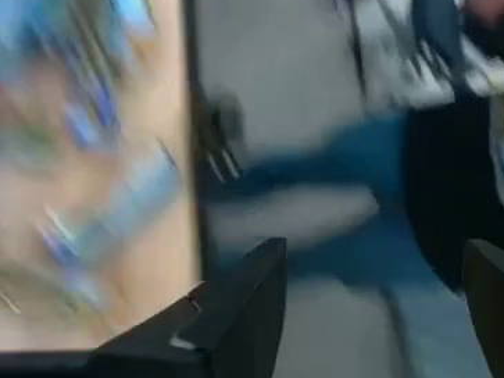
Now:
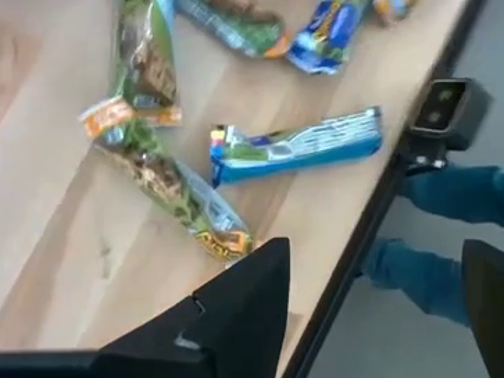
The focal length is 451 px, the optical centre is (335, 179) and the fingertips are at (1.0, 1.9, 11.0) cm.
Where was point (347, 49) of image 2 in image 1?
[117, 114]
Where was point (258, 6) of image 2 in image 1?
[25, 113]
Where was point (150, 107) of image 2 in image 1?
out of view
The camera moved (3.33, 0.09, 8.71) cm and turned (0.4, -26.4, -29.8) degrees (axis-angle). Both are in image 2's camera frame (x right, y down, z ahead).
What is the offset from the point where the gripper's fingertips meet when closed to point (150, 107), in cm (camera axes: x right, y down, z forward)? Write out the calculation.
Match in image 1: out of view, so can't triangulate
Estimated depth ≈ 25.4 cm
Right of the camera = (x − centre x) × depth / focal length = (150 − 335) × 25.4 / 451 = -10.4 cm
Down from the camera = (y − centre y) × depth / focal length = (107 − 179) × 25.4 / 451 = -4.1 cm
Offset = (right, down, depth) − fingertips = (-10.4, -4.1, 25.4) − (1.0, 1.9, 11.0) = (-11.4, -6.0, 14.4) cm
Between the fingers? no
